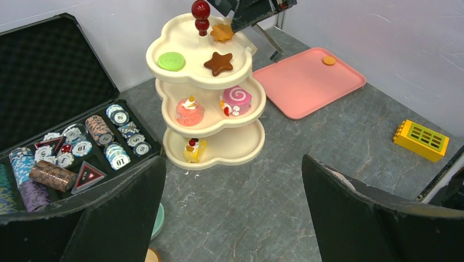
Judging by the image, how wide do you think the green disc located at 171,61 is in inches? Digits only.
1.8

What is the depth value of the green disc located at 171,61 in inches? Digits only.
15.5

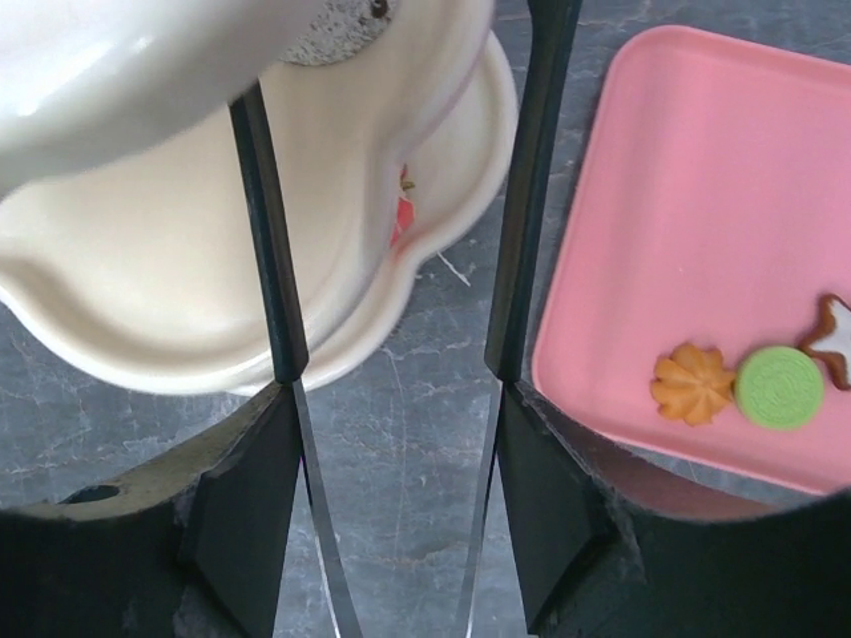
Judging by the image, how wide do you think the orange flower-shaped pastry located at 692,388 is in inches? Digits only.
1.6

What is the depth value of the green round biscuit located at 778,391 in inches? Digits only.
11.8

